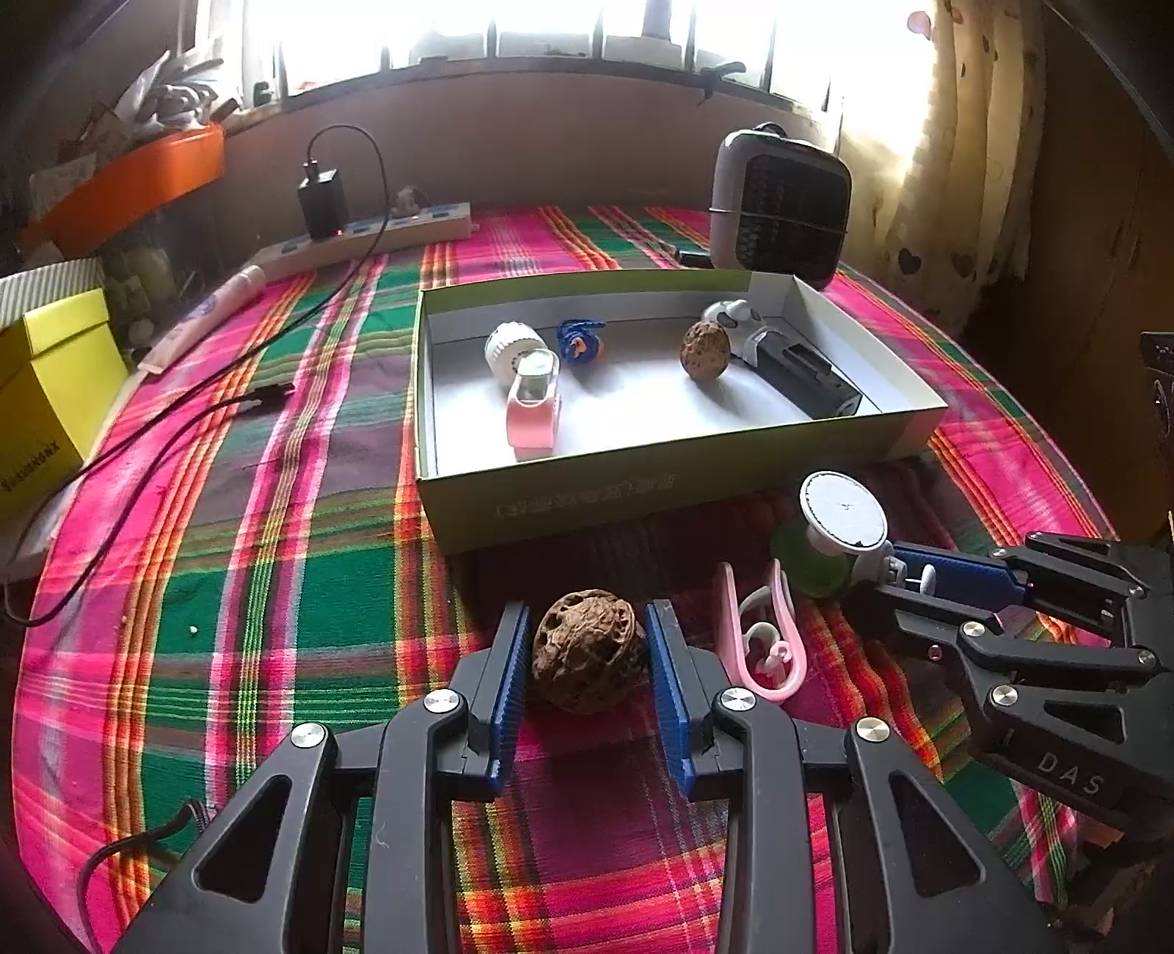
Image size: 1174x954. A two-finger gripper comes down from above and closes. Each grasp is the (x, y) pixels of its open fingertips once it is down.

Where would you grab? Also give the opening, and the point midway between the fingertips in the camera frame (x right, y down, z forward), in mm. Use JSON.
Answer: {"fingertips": [[533, 341], [617, 370]], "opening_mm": 51, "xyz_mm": [-7, -73, 224]}

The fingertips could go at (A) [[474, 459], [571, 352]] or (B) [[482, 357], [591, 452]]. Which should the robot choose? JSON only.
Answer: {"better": "B", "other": "slips"}

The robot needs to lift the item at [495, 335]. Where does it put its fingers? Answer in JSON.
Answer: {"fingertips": [[488, 406], [584, 390]]}

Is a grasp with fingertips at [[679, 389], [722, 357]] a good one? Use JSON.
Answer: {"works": true}

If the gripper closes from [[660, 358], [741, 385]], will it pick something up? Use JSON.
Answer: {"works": true}

